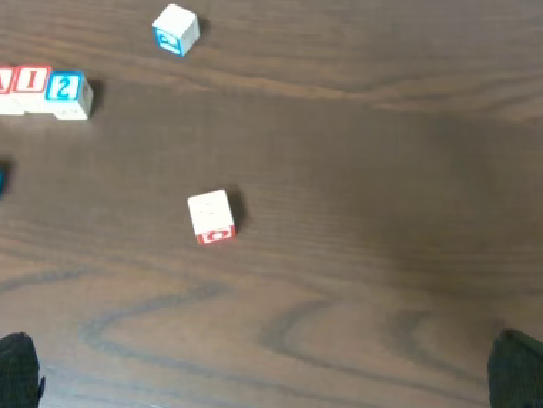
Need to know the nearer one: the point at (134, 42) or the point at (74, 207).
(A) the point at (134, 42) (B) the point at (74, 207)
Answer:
(B)
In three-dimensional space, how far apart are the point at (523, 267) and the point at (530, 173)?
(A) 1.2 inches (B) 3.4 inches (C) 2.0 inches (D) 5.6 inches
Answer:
(B)
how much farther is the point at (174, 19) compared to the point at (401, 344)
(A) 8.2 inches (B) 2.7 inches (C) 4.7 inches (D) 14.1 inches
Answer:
(B)
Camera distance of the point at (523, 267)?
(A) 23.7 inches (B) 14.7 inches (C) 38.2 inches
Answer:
(B)
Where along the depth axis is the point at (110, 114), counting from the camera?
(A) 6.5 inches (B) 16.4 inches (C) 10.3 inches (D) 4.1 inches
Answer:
(B)
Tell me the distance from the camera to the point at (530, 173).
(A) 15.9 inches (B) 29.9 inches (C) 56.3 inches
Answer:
(A)
